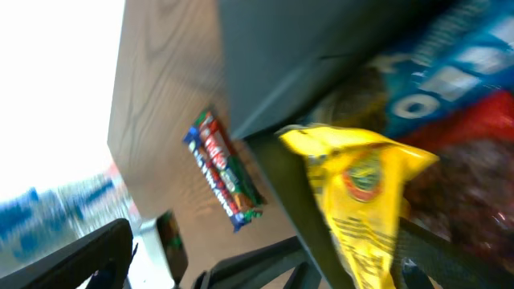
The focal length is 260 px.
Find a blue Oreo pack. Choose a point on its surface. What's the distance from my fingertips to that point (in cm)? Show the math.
Where the fingertips would meet: pixel (254, 238), depth: about 9.5 cm
Blue Oreo pack: pixel (443, 68), depth: about 11.4 cm
Ahead = object depth - fingertip depth = 11.4 - 9.5 = 1.9 cm
Right of the fingertips: about 8.3 cm
Down from the fingertips: about -6.8 cm
Distance = sqrt(ahead^2 + right^2 + down^2) = sqrt(1.9^2 + 8.3^2 + (-6.8)^2) = 10.9 cm
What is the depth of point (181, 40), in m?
0.328
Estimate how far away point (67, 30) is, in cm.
45.1
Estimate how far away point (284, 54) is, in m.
0.127
